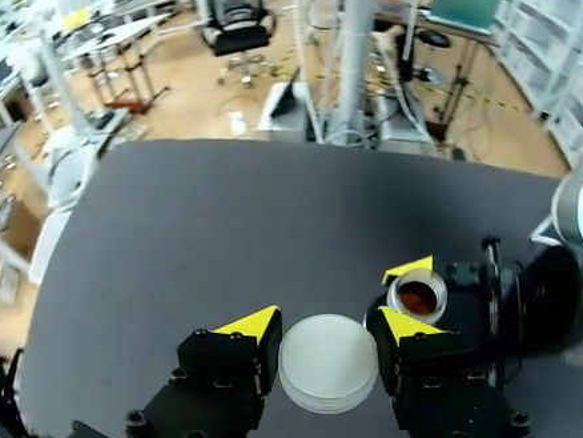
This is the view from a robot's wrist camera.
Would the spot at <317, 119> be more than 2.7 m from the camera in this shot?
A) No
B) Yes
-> A) No
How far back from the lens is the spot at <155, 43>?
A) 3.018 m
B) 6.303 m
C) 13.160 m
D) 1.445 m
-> A) 3.018 m
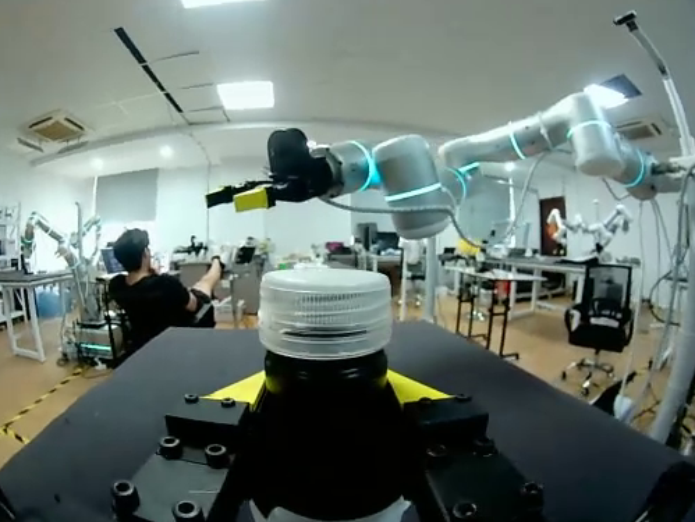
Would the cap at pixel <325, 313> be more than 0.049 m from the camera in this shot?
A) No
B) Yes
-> B) Yes
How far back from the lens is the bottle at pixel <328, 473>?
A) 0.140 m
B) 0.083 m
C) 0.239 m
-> B) 0.083 m
